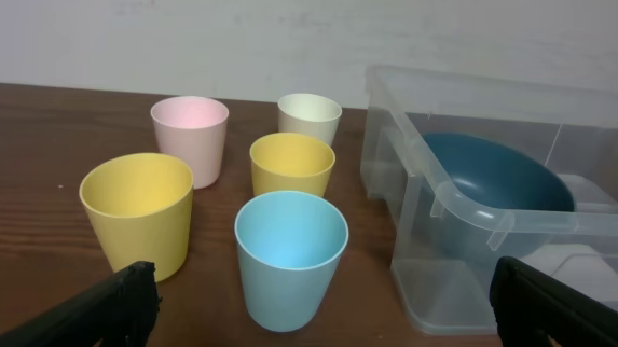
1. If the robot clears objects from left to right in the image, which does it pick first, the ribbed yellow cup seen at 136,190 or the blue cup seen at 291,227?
the ribbed yellow cup
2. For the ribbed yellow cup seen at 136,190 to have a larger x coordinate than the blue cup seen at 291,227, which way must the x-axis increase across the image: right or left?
left
